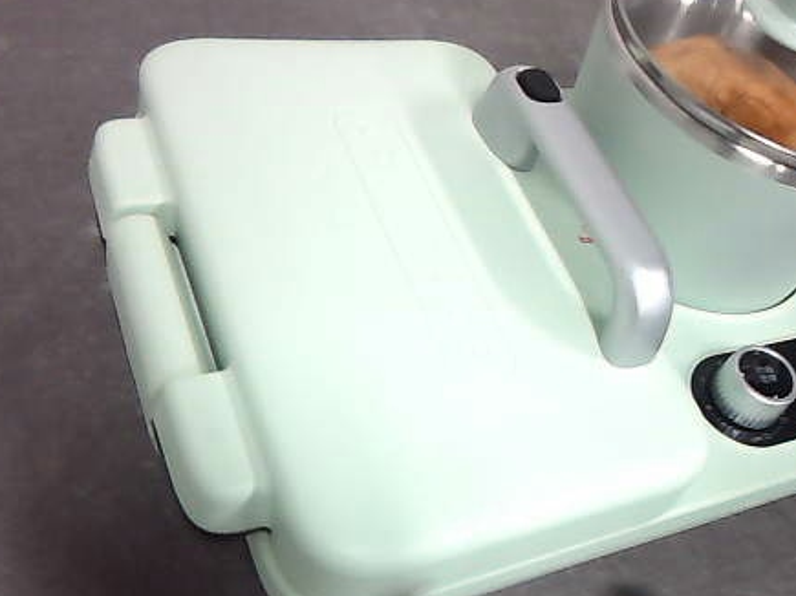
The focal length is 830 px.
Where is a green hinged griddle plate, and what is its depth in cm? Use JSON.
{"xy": [381, 395], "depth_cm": 28.4}
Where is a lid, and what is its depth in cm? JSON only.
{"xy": [787, 21], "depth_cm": 35.6}
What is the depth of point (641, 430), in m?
0.308
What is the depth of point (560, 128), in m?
0.330
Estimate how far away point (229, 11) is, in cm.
51.0
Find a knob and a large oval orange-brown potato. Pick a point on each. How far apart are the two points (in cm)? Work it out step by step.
Knob: pixel (754, 381), depth ≈ 35.6 cm
Large oval orange-brown potato: pixel (747, 88), depth ≈ 37.3 cm
Gap across the image ≈ 13.2 cm
Depth gap = 37.3 - 35.6 = 1.7 cm
Straight-line distance = √(gap across the image² + depth gap²) = √(13.2² + 1.7²) = 13.3 cm
